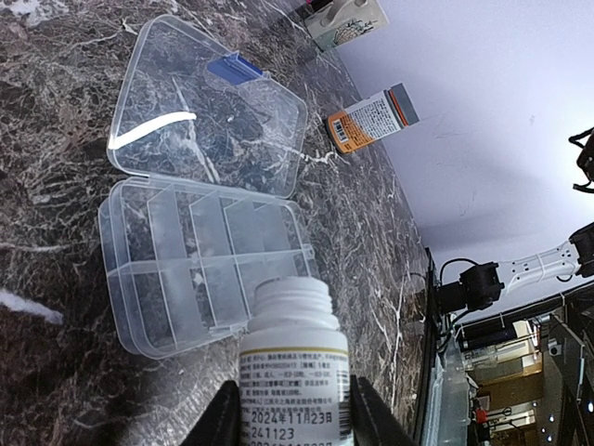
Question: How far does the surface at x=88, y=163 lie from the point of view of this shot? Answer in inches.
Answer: 4.3 in

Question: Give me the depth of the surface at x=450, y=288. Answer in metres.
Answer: 0.604 m

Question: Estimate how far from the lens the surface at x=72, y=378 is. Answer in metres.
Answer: 0.078 m

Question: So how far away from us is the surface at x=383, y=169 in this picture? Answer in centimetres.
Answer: 60.5 cm

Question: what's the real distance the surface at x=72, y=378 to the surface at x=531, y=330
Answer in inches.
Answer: 42.8 in

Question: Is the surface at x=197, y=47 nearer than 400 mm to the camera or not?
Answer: Yes

